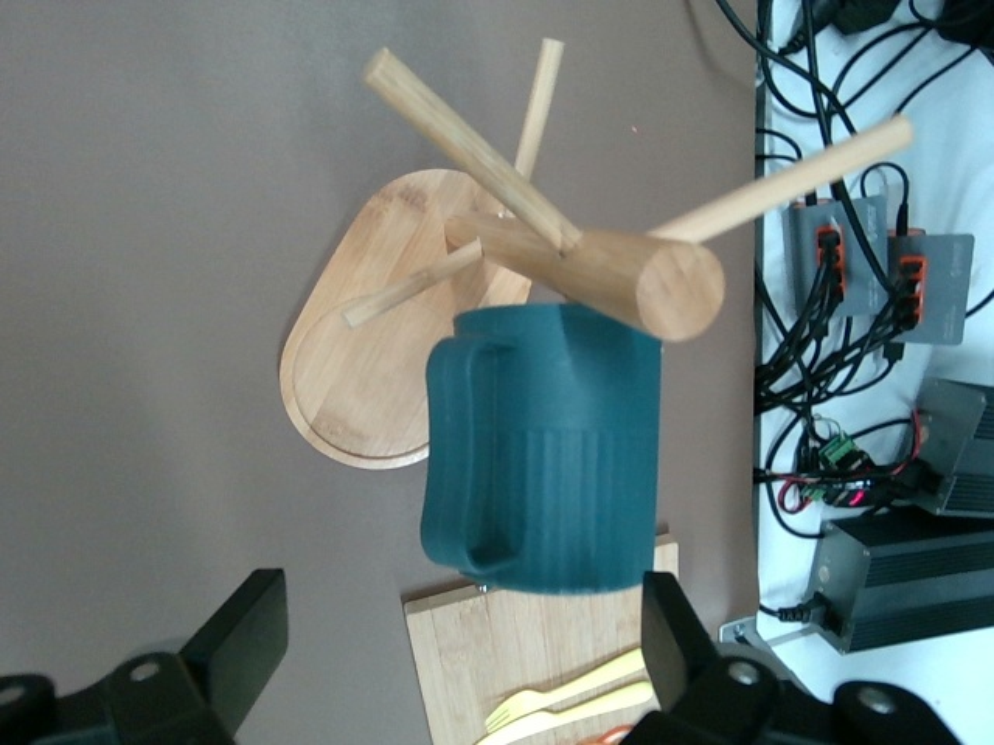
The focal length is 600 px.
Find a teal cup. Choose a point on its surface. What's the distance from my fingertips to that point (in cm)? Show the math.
Where the fingertips would meet: pixel (464, 606), depth ~ 16.4 cm
Teal cup: pixel (544, 391), depth ~ 19.6 cm
Ahead = object depth - fingertip depth = 19.6 - 16.4 = 3.2 cm
Right of the fingertips ~ 2.4 cm
Down from the fingertips ~ -5.8 cm
Straight-line distance = sqrt(ahead**2 + right**2 + down**2) = sqrt(3.2**2 + 2.4**2 + (-5.8)**2) = 7.0 cm
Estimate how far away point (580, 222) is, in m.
0.435
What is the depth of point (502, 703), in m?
0.521
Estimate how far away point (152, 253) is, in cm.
37.0
